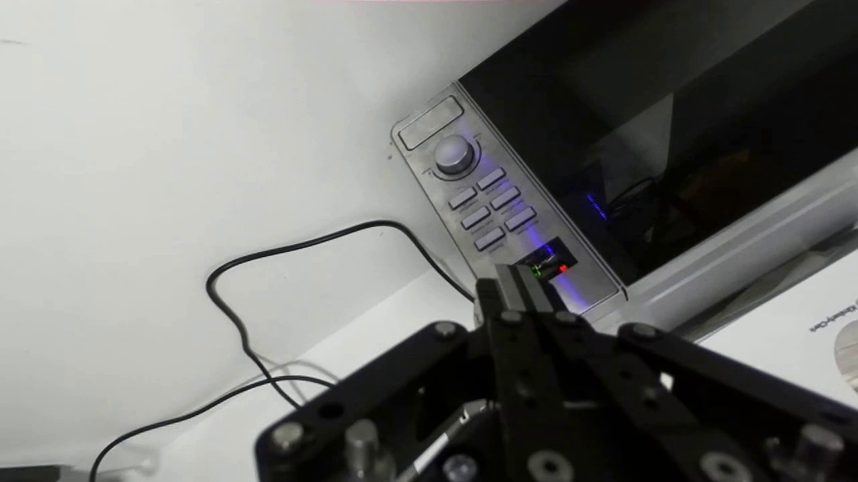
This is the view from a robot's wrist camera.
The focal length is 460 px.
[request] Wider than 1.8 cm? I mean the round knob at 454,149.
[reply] yes
